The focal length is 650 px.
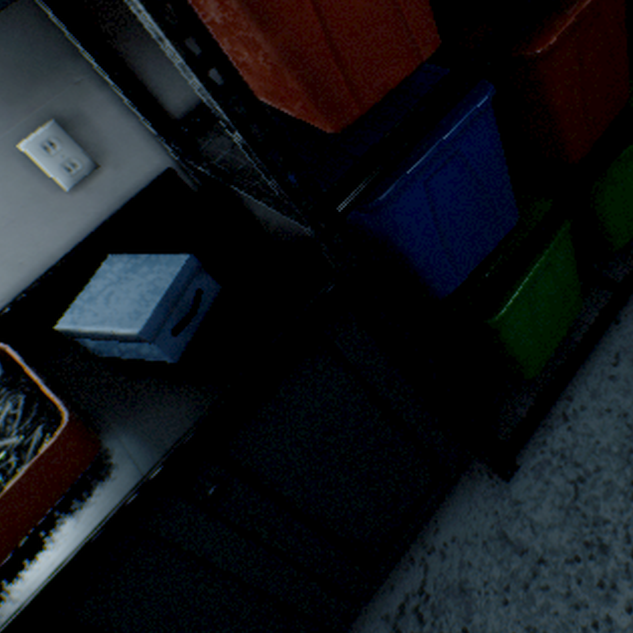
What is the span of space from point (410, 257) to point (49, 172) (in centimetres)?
74

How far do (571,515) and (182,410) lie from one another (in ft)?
3.24

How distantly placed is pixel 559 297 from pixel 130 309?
3.38ft

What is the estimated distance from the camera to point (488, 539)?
166 cm

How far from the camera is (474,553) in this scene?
1.66 metres

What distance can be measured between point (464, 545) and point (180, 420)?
90cm

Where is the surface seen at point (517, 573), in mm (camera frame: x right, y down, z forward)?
(483, 583, 1577)

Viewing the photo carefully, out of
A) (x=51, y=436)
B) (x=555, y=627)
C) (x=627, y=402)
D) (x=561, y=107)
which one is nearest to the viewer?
(x=51, y=436)

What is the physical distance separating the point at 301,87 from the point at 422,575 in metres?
1.23

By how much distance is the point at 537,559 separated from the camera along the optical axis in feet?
5.14

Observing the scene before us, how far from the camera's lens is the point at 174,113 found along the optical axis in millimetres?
1460

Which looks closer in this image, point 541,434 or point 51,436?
point 51,436

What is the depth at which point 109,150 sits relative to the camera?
4.68 ft

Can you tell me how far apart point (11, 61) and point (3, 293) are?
1.51ft

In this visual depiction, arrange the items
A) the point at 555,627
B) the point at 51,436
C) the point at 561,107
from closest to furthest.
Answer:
1. the point at 51,436
2. the point at 561,107
3. the point at 555,627

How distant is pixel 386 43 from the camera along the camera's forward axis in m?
1.05

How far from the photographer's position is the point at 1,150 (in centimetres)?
133

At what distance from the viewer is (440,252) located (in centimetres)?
131

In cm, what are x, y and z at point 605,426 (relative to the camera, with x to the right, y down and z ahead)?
(75, 28, 163)

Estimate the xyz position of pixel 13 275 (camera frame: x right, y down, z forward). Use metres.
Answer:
(-0.58, -0.10, 1.45)

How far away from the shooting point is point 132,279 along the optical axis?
1.24 metres

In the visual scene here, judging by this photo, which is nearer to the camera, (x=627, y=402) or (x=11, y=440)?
(x=11, y=440)

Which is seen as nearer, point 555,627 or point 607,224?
point 555,627
